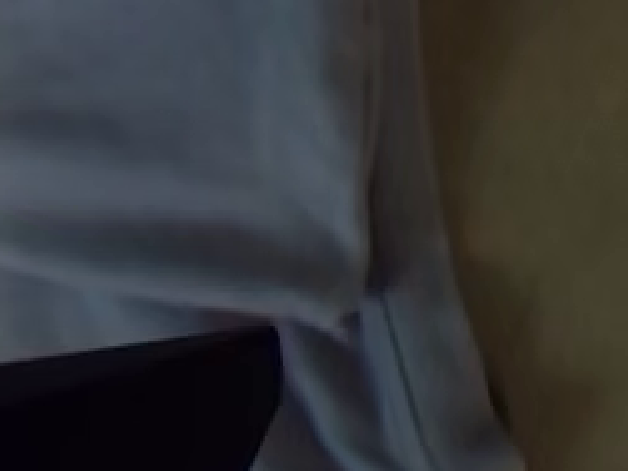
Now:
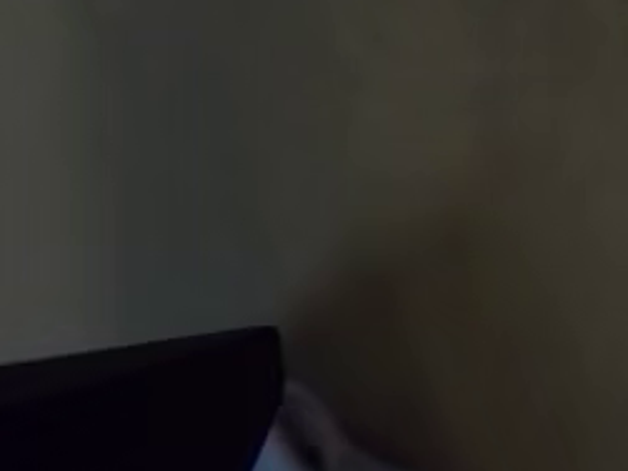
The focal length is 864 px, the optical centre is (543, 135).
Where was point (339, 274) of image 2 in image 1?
out of view
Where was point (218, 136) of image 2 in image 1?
out of view
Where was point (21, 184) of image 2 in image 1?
out of view
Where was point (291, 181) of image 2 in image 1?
out of view
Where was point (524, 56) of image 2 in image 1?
out of view
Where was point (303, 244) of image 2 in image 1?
out of view
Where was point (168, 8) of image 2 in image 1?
out of view
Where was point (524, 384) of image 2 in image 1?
out of view
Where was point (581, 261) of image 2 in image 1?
out of view
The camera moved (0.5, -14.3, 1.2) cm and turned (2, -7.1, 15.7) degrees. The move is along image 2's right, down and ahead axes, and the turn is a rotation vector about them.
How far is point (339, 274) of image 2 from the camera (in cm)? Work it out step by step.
Match in image 1: out of view, so can't triangulate
Estimated depth ~ 23.2 cm
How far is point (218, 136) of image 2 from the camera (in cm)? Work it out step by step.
Match in image 1: out of view, so can't triangulate
Estimated depth ~ 24.2 cm
